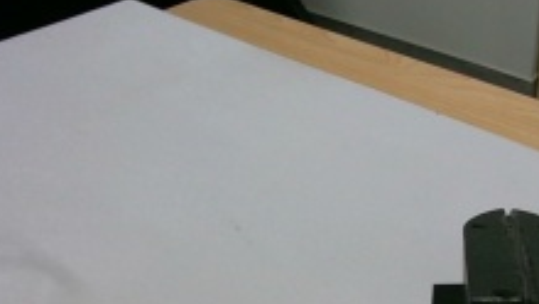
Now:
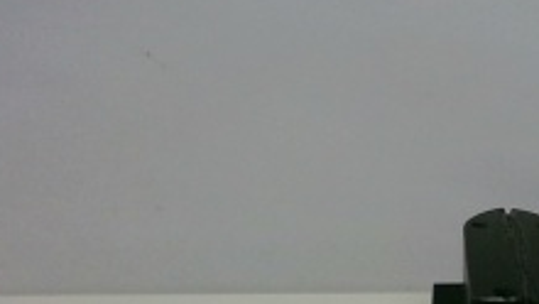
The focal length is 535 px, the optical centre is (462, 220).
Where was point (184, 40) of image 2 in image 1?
[268, 217]
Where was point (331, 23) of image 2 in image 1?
[391, 218]
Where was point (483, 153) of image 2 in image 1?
out of view
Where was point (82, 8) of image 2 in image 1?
[181, 166]
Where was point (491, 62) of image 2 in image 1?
hidden
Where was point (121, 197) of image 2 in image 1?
out of view
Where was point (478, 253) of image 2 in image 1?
on the gripper
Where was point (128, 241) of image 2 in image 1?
out of view
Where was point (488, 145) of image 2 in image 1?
out of view
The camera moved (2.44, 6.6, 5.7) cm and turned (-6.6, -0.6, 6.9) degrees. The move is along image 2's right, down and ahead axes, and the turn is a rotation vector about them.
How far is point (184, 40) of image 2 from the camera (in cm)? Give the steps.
Match in image 1: (268, 217)
Lens distortion: small
With the camera's turn undone = (268, 217) rotated by (6.6, 0.6, -6.9) degrees = (271, 178)
Parallax in y = 178 - 40 = 138 px
Pixels from centre = 178 - 220 = -42 px
Depth = (focal length · move down - pixels from centre · move ahead) / parallax = (535 · 6.6 - (-42) · 5.7) / 138 = (3531 - (-239.4)) / 138 = 3770.4 / 138 = 27.3 cm
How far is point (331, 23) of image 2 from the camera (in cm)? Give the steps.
Match in image 1: (391, 218)
Lens distortion: small
With the camera's turn undone = (391, 218) rotated by (6.6, 0.6, -6.9) degrees = (393, 165)
Parallax in y = 165 - 23 = 142 px
Pixels from centre = 165 - 220 = -55 px
Depth = (focal length · move down - pixels from centre · move ahead) / parallax = (535 · 6.6 - (-55) · 5.7) / 142 = (3531 - (-313.5)) / 142 = 3844.5 / 142 = 27.1 cm
